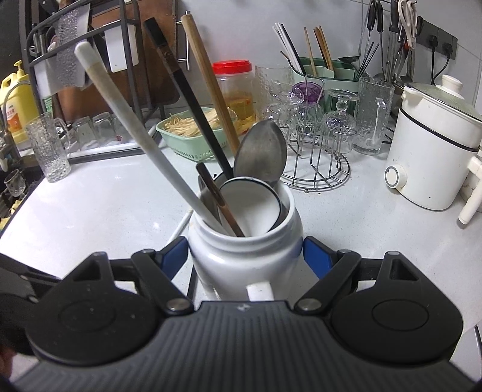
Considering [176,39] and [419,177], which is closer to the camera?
[419,177]

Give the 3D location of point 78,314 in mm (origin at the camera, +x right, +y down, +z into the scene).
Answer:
(-46, 36, 42)

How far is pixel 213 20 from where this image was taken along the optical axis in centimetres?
42.8

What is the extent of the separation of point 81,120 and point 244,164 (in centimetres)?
58.1

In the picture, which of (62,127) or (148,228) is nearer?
(148,228)

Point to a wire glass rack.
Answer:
(319, 156)

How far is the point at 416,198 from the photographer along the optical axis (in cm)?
29.4

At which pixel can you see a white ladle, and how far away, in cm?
(253, 208), 11.3 cm

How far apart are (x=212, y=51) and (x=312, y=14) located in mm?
270

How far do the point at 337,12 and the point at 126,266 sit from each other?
63.8cm

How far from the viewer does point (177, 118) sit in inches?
17.87

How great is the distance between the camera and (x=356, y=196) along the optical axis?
32.9 cm

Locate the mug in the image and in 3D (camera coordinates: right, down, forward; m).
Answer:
(241, 263), at (-0.001, 0.036, 0.099)

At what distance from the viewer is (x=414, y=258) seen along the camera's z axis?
8.83 inches

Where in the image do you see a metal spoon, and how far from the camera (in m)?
(261, 150), 0.111 m

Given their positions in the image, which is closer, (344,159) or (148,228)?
(148,228)

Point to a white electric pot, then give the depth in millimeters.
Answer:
(431, 150), 241 millimeters

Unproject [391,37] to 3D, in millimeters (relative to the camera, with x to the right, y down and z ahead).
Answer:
(350, -350, 354)

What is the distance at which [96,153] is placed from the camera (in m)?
0.453

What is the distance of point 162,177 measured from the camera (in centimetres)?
39.0

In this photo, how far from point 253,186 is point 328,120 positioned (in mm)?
321

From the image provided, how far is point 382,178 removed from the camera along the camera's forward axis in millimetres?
364
